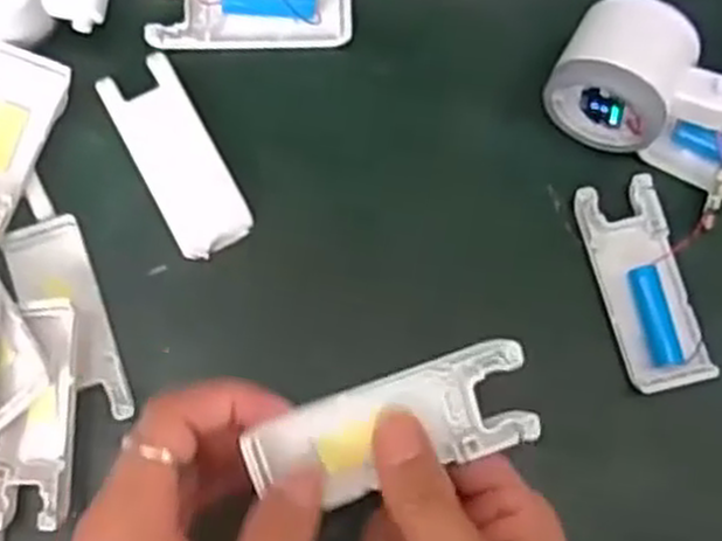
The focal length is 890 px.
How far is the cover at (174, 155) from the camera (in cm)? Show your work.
Endpoints: (146, 58), (241, 239)
Actual span ≈ 10.1 cm
Span in pixels = sqrt((241 - 146)^2 + (239 - 58)^2) = 204 px
Depth = focal length * actual span / span in pixels = 890 * 10.1 / 204 = 44.1 cm
